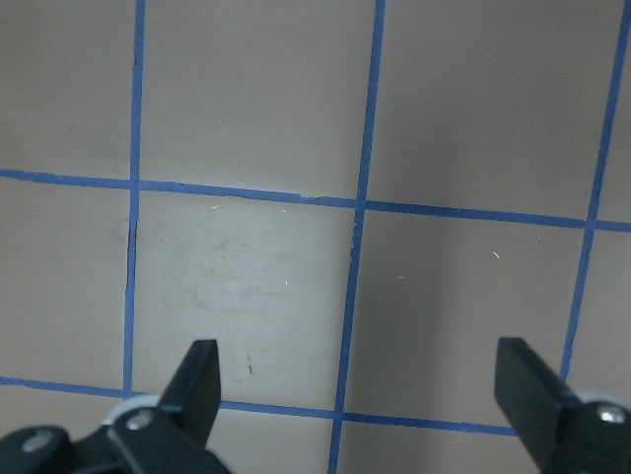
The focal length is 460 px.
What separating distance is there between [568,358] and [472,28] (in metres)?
0.36

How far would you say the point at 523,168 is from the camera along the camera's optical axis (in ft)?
1.55

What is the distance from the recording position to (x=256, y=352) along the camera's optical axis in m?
0.51

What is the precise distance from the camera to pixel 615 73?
0.46 m

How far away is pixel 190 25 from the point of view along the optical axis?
463mm

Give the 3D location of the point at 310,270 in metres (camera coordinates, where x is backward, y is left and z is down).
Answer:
(-0.494, 0.015, 0.037)

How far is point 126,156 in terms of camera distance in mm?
483

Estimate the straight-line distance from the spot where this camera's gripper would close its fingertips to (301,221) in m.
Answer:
0.34

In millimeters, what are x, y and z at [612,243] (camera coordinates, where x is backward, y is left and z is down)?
(-480, -302, 8)

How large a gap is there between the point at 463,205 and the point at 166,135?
318mm

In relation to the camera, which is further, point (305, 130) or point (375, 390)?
point (375, 390)

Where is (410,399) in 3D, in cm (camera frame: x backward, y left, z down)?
(-51.1, -9.6, 18.2)

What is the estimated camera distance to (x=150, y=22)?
0.46 meters

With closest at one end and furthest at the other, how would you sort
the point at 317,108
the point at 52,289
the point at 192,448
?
the point at 192,448, the point at 317,108, the point at 52,289

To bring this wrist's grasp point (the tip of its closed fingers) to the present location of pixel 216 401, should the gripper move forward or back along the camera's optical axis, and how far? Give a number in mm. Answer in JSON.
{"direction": "back", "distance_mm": 19}

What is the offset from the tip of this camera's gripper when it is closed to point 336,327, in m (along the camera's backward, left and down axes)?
(-0.343, -0.003, 0.061)

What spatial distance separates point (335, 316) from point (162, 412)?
40.1 centimetres

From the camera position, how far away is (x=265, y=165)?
18.92 inches

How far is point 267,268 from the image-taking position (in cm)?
49.6

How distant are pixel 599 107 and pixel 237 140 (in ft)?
1.21

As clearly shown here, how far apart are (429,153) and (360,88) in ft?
0.32

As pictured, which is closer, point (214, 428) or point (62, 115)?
point (62, 115)

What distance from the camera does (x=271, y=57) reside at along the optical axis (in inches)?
18.31

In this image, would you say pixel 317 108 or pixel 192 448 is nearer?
pixel 192 448

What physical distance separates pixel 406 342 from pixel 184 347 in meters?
0.24

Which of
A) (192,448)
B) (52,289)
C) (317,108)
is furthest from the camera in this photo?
(52,289)

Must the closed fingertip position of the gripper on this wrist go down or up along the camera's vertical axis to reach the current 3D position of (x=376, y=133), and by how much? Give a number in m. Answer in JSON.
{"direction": "up", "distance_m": 0.143}
